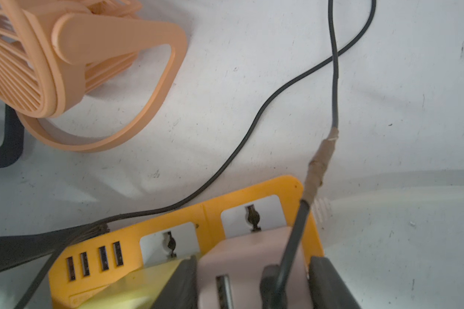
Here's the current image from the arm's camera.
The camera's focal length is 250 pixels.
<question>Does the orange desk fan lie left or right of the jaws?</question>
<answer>Left</answer>
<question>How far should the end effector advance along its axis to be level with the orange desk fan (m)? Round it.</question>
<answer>0.04 meters</answer>
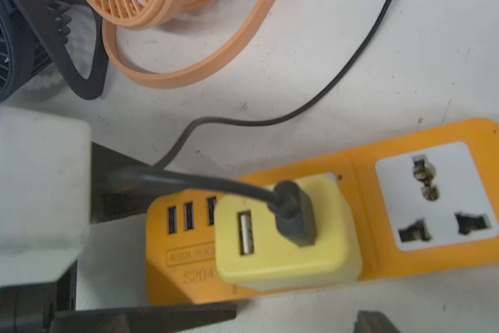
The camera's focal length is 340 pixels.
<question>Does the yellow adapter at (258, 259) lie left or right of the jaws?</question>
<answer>Right</answer>
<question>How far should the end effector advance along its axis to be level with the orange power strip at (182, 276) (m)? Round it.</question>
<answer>0.05 meters</answer>
